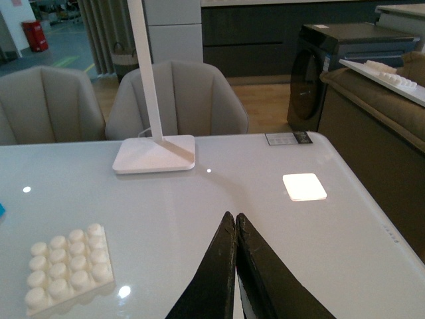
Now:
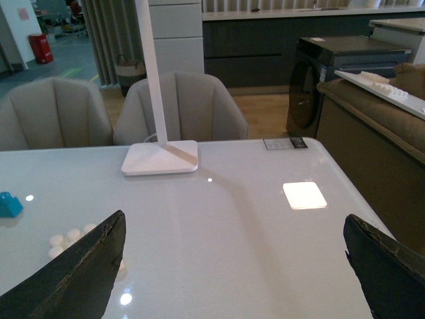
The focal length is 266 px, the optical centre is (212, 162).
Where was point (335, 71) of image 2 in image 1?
[339, 60]
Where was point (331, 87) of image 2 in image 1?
[335, 77]
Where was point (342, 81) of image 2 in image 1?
[347, 70]
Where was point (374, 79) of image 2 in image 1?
[381, 68]
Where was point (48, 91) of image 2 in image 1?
[36, 81]
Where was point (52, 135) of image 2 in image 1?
[42, 129]
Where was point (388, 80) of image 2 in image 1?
[395, 70]
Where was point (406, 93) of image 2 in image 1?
[415, 83]
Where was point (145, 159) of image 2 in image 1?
[138, 156]
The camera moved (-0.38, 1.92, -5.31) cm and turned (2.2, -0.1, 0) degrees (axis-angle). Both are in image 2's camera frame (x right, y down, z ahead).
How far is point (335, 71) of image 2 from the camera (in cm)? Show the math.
Match in image 1: (339, 60)
Lens distortion: small
Without the rotation = (339, 60) rotated by (-2.2, 0.1, 0) degrees = (338, 71)
Parallax in x = 338 - 335 = 3 px, too small to triangulate
Depth by eye ≈ 173.8 cm
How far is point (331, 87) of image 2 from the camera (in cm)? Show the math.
Match in image 1: (335, 77)
Lens distortion: small
Without the rotation = (335, 77) rotated by (-2.2, 0.1, 0) degrees = (334, 88)
Parallax in x = 334 - 331 = 3 px, too small to triangulate
Depth by eye ≈ 169.0 cm
